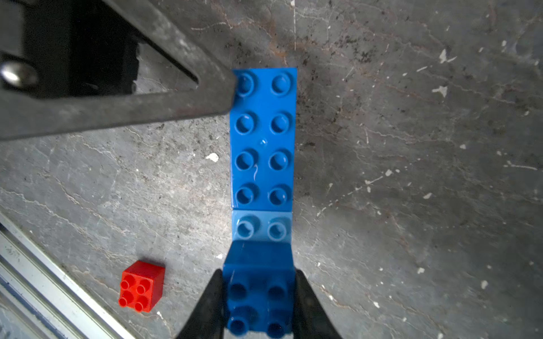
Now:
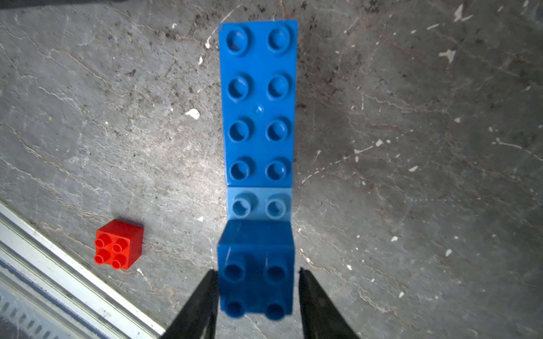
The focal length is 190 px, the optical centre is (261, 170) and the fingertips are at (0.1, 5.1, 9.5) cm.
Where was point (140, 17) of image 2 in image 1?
[169, 83]
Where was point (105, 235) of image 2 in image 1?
[130, 276]
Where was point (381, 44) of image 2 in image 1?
[377, 86]
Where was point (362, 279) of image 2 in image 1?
[393, 318]
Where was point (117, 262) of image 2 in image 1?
[140, 304]
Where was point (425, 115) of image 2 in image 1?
[429, 144]
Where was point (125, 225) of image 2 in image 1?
[149, 265]
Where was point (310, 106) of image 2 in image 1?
[318, 144]
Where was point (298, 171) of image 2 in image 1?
[312, 204]
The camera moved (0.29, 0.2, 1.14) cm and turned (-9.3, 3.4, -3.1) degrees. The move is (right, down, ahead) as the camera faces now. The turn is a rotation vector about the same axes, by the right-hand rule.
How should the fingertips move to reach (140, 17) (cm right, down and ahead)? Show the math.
Same point in image 1: (169, 83)
Lens distortion: small, but non-square pixels can throw off triangulation
Depth ~ 14.5 cm
Right of the camera ~ -9.3 cm
Down from the camera ~ -10.9 cm
Offset = (right, down, depth) - fingertips = (-9.3, -10.9, 14.5) - (0.1, 5.1, 9.5) = (-9.4, -16.0, 5.0) cm
Between the fingers? no
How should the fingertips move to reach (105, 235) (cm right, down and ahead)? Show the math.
Same point in image 1: (130, 276)
Lens distortion: small
Corrected for the turn = (130, 276) rotated by (9.3, -3.4, 3.1) degrees = (118, 235)
Disparity in x = 118 - 105 = 13 px
Pixels from centre = 118 - 261 = -143 px
Depth = (focal length * move right - pixels from centre * move ahead) / disparity = (190 * 0.29 - (-143) * 1.14) / 13 = (55.1 - (-163.02)) / 13 = 218.12 / 13 = 16.8 cm
Right of the camera ~ -13.8 cm
Down from the camera ~ 5.4 cm
Offset = (right, down, depth) - fingertips = (-13.8, 5.4, 16.8) - (0.1, 5.1, 9.5) = (-13.9, 0.3, 7.3) cm
Between the fingers? no
